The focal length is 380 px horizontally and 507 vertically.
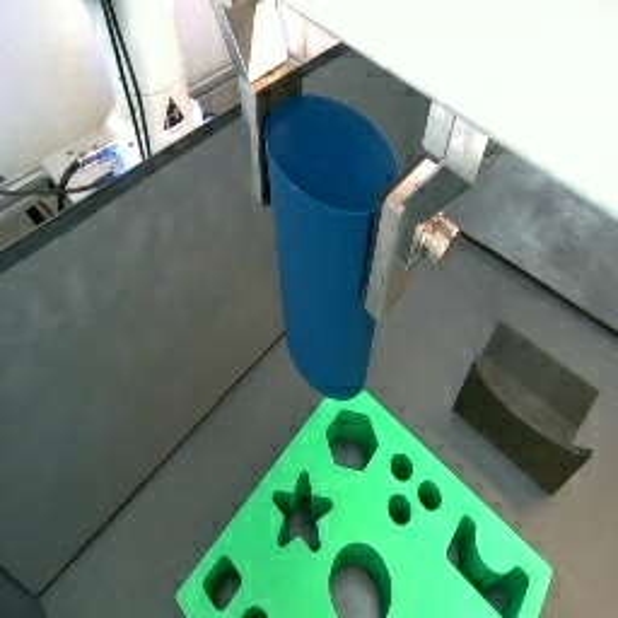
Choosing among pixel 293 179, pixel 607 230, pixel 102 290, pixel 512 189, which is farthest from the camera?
pixel 512 189

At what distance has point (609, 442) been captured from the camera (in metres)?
0.433

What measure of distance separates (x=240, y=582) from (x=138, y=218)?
30.2 cm

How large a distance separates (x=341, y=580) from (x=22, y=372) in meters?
0.339

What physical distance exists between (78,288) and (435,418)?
0.409 m

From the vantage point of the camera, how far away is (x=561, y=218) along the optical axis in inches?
21.22

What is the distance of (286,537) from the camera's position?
37.2cm

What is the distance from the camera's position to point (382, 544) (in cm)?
33.5

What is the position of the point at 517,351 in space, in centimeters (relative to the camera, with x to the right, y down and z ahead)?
(26.9, 3.7, 46.7)

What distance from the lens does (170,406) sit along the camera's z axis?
1.403 ft

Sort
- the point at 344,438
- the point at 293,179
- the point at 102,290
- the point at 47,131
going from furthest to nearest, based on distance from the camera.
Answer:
the point at 47,131 > the point at 344,438 > the point at 102,290 > the point at 293,179

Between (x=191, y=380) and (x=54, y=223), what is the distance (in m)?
0.195

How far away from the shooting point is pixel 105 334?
39.3cm

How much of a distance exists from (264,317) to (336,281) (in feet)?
1.185

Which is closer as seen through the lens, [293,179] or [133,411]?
[293,179]

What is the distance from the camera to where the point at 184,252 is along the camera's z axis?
1.444ft

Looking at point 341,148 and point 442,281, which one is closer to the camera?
point 341,148

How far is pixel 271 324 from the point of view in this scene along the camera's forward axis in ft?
1.643

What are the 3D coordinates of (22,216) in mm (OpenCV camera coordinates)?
(-518, -133, 695)

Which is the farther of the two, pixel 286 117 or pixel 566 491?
pixel 566 491

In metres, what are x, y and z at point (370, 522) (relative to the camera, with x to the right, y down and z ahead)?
(0.063, 0.145, 0.345)

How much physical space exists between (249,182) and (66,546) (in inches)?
14.23

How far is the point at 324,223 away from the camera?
12.4 centimetres
